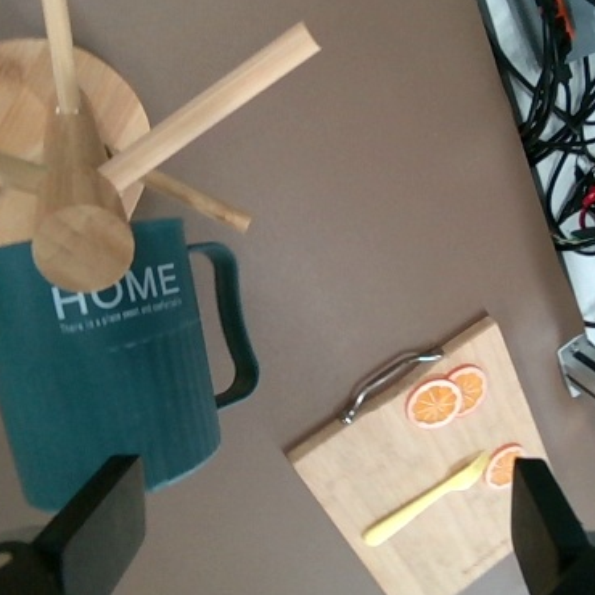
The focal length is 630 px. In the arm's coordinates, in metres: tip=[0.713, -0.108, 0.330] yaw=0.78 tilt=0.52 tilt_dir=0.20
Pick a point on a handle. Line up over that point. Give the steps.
Handle: pixel (224, 262)
Going straight down, the gripper lands at: (149, 198)
Offset right in the image ≈ 0.016 m
Offset up in the image ≈ 0.003 m
Image right, in the arm's axes = (cos(yaw), sin(yaw)) = (cos(0.78), sin(0.78)) = (0.711, 0.703)
Image up, in the arm's axes = (-sin(yaw), cos(yaw)) = (-0.703, 0.711)
Move = offset right × image right + offset up × image up = 0.016 × (0.711, 0.703) + 0.003 × (-0.703, 0.711) = (0.009, 0.013) m
New position = tip + move = (0.713, -0.108) + (0.009, 0.013) = (0.722, -0.095) m
Distance to move = √(0.009² + 0.013²) = 0.016 m
Lined up to begin with (within 0.02 m)? 0.016 < 0.02, so yes
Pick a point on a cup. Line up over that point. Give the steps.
Cup: pixel (98, 375)
Going straight down, the gripper lands at: (149, 198)
Offset right in the image ≈ -0.050 m
Offset up in the image ≈ 0.005 m (measured parallel to the ground, though from here the point appears below the landing spot)
Image right, in the arm's axes = (cos(yaw), sin(yaw)) = (cos(0.78), sin(0.78)) = (0.711, 0.703)
Image up, in the arm's axes = (-sin(yaw), cos(yaw)) = (-0.703, 0.711)
Move = offset right × image right + offset up × image up = -0.050 × (0.711, 0.703) + 0.005 × (-0.703, 0.711) = (-0.039, -0.032) m
New position = tip + move = (0.713, -0.108) + (-0.039, -0.032) = (0.674, -0.140) m
Distance to move = √((-0.039)² + (-0.032)²) = 0.050 m
Lined up to begin with (within 0.02 m)? 0.050 ≥ 0.02, so no
